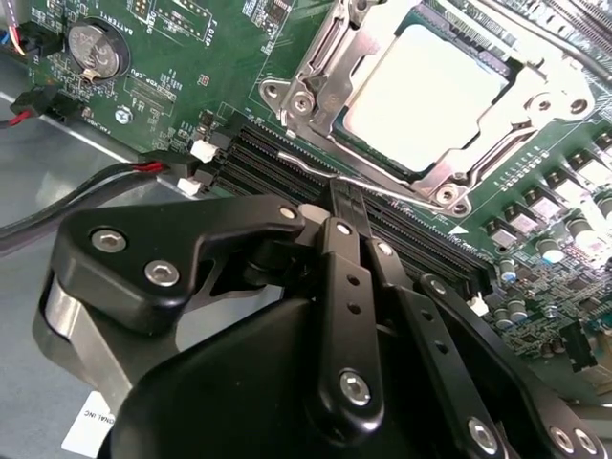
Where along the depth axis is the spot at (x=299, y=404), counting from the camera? approximately 6.5 cm
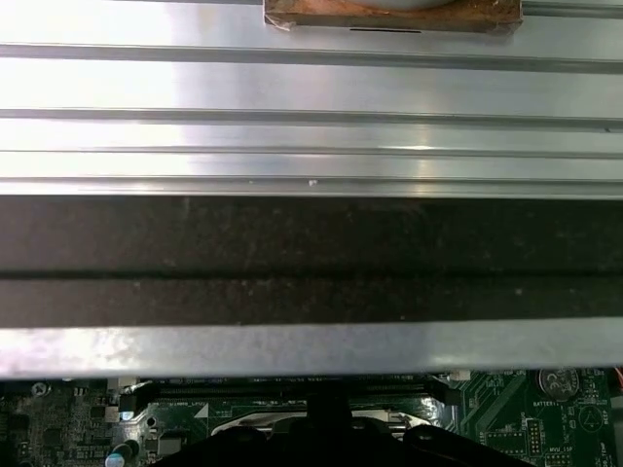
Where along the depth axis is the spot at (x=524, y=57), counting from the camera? approximately 24.2 cm
